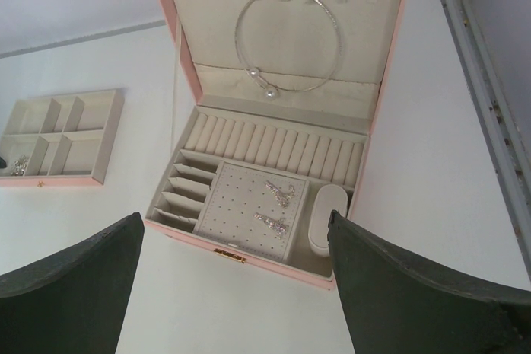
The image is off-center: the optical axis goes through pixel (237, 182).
Q1. Taking the point where the gripper's fingers meet when closed as the origin, give the x, y, z location of the lid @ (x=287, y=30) in cm along the camera axes, x right, y down, z forward.
A1. (5.1, -16.7, 17.3)

Q2. Where does the padded cream roll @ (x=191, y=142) lie, in cm, relative to the point between the gripper's closed fingertips? Use camera axes x right, y down, z forward.
A2. (-5.9, -6.9, 28.0)

